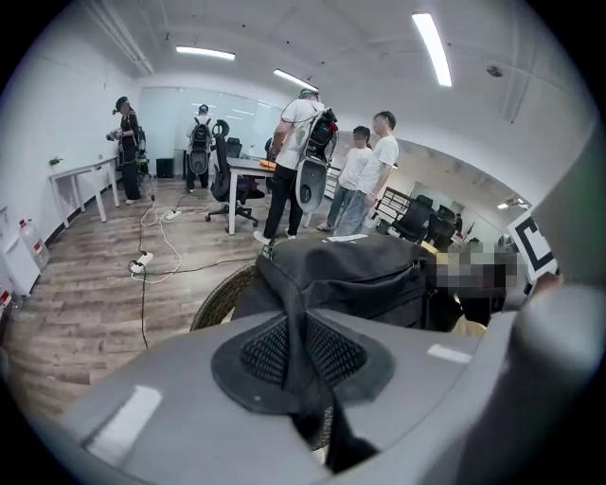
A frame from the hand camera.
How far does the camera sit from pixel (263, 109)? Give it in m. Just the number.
3.311
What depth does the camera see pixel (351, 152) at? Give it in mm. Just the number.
1728
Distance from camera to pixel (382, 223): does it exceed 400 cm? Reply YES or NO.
NO
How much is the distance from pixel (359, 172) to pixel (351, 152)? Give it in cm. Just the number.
34.1
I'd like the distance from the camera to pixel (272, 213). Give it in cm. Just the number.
142.2
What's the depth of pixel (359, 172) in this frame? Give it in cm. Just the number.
167.1
